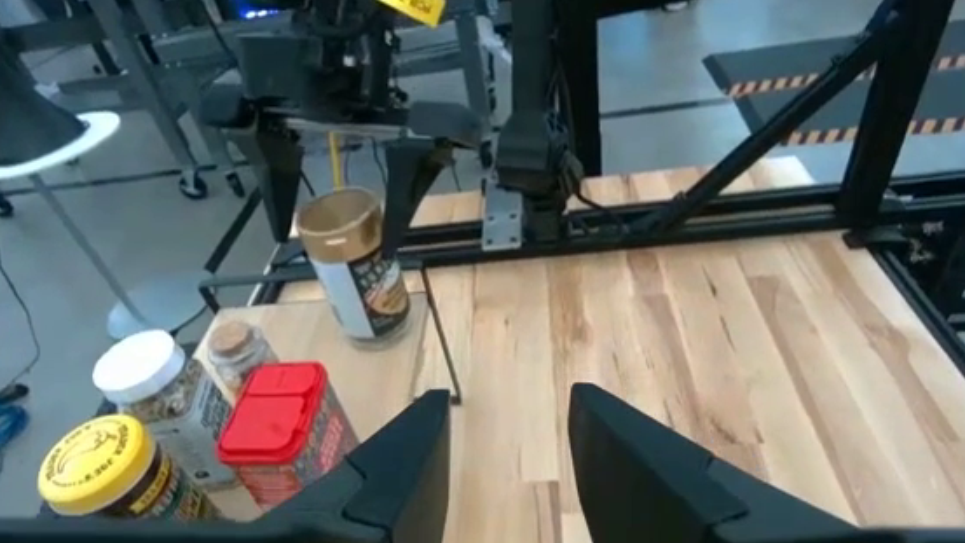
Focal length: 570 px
1. which direction should the gripper slide sideways so it gets farther from the cork-topped jar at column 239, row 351?
right
2. left or right: which way should the red lid move to be centred horizontally in the shot?
right
